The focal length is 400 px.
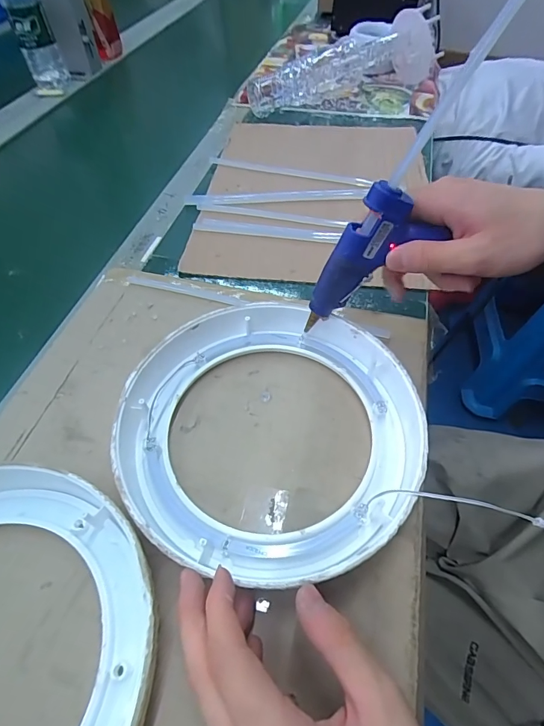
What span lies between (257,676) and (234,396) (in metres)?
0.19

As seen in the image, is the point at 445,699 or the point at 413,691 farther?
the point at 445,699

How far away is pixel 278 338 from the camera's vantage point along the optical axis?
350mm

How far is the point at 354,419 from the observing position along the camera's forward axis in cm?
31.6

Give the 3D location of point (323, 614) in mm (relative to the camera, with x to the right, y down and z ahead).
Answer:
(26, 125, 198)

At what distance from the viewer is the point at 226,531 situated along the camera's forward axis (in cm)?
25.8

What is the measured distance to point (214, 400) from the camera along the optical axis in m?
0.33

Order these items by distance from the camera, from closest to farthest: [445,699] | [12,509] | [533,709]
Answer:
[12,509], [533,709], [445,699]

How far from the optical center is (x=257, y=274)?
418 mm

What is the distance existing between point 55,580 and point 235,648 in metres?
0.14

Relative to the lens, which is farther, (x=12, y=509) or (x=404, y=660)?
(x=12, y=509)

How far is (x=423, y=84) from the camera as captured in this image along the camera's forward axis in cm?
71.9

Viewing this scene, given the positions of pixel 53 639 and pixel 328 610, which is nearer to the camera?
pixel 328 610

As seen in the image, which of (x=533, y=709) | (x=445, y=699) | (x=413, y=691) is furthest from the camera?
(x=445, y=699)

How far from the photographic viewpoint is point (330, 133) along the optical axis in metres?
0.65

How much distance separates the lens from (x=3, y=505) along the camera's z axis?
27.3cm

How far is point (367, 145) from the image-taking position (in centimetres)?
65.2

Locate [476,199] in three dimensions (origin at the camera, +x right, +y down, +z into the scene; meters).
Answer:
(0.135, -0.108, 0.264)

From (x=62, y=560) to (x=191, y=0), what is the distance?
5.194ft

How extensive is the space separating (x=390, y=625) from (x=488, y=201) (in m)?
0.27

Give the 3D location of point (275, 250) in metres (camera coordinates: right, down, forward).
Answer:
(0.004, -0.125, 0.444)

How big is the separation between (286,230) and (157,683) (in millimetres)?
414

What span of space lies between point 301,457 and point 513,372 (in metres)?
1.00
